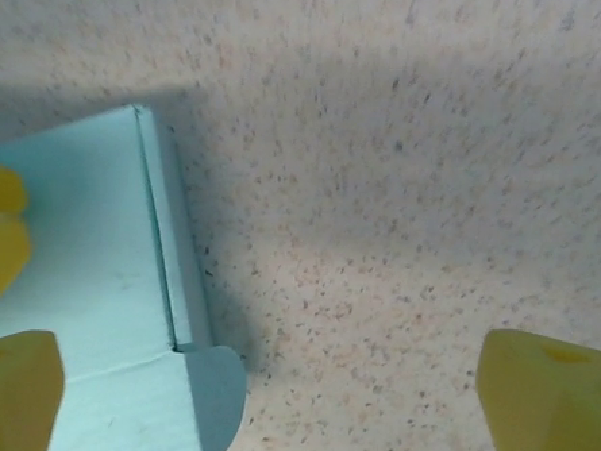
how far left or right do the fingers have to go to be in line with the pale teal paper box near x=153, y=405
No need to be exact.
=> From here, 4cm to the left.
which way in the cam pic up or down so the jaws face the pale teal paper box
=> The gripper should go down.
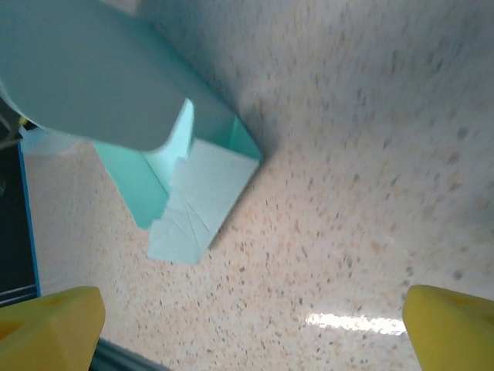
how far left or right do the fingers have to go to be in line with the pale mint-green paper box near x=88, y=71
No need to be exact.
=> From here, 7cm to the left.
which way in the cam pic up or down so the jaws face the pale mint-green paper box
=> The gripper should go up.
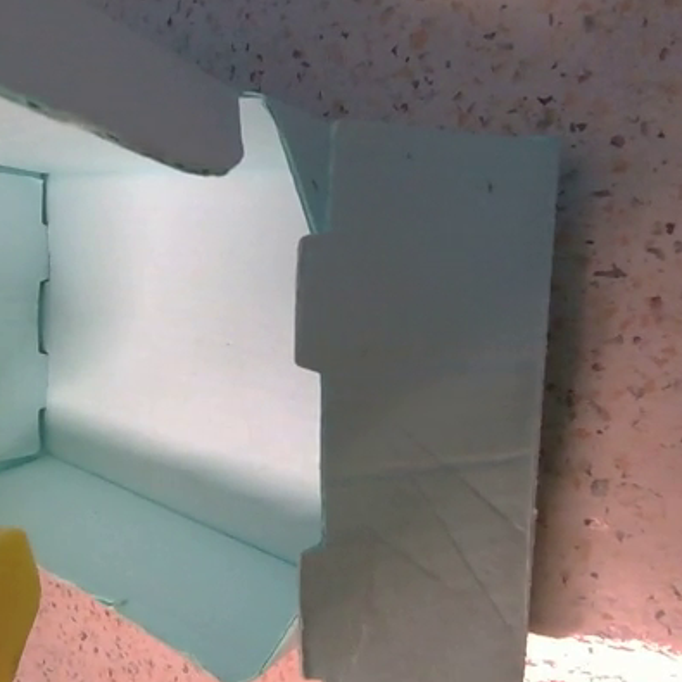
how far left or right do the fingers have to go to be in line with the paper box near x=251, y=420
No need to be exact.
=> From here, 3cm to the left.
